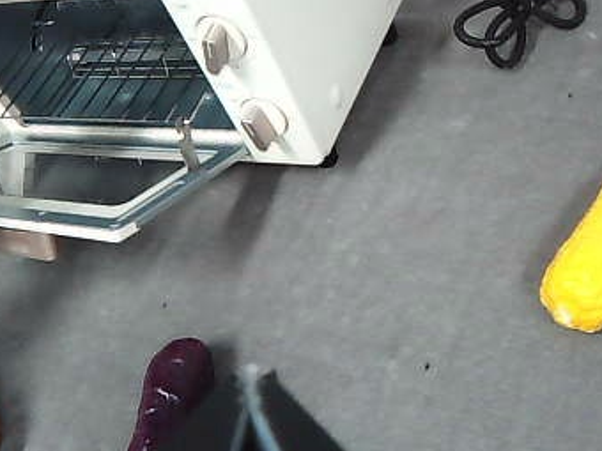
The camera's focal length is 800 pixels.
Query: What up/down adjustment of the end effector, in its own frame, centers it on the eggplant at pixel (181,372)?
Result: down by 19.7 centimeters
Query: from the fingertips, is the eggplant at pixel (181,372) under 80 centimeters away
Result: yes
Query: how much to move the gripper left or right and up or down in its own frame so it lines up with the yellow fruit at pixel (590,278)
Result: right by 18.6 centimeters and down by 11.1 centimeters
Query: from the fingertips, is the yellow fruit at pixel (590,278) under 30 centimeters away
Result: no
